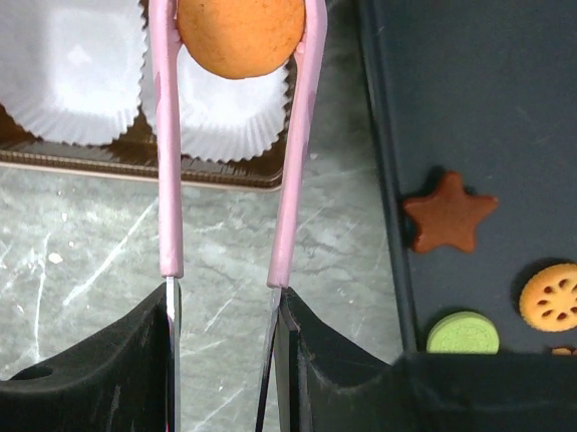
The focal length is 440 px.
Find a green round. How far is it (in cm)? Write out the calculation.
Location: (463, 333)
Edges: (430, 331), (497, 333)
Size in pixels = sqrt((497 - 430)^2 + (333 - 331)^2) = 67 px
Real size: about 4.2 cm
Depth = focal length * real size / size in pixels = 440 * 4.2 / 67 = 27.6 cm
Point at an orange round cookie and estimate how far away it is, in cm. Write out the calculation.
Location: (241, 35)
Edges: (182, 40), (299, 40)
Size in pixels = 299 - 182 = 117 px
Real size: about 3.6 cm
Depth = focal length * real size / size in pixels = 440 * 3.6 / 117 = 13.5 cm
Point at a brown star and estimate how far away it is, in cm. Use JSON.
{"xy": [448, 212], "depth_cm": 24.3}
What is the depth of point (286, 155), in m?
0.13
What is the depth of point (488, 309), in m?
0.28
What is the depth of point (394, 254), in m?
0.24
